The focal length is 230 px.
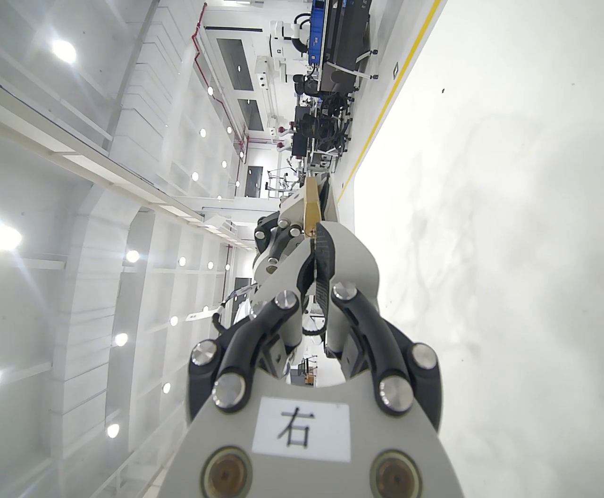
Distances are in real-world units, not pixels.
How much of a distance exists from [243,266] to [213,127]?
13.165 ft

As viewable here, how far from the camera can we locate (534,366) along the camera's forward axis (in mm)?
138

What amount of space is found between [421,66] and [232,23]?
22.624ft

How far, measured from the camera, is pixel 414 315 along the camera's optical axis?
0.304 meters

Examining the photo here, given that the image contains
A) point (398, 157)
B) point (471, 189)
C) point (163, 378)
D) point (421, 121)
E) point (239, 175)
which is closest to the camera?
point (471, 189)

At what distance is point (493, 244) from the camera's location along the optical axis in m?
0.180

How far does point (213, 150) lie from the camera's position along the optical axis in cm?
607.3

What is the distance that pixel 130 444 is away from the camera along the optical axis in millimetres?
3436

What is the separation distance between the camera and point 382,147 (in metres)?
0.431

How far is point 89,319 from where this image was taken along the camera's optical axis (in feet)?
9.511

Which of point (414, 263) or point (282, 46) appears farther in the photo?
point (282, 46)

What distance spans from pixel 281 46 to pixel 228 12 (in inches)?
104.29

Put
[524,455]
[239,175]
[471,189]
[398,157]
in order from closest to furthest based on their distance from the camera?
[524,455]
[471,189]
[398,157]
[239,175]

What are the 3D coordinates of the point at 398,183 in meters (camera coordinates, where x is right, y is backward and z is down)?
(0.147, -0.362, -0.085)

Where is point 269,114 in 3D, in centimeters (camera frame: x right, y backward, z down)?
(-114.7, -678.7, -373.8)

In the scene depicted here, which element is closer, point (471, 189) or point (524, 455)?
point (524, 455)

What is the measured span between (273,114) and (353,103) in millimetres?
3533

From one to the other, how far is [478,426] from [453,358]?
0.059 m

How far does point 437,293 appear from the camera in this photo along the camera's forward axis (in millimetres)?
254

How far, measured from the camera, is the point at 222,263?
22.026 feet

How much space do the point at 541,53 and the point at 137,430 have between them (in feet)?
19.603

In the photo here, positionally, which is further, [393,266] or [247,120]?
[247,120]

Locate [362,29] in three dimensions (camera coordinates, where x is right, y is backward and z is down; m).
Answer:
(0.603, -2.355, -2.273)
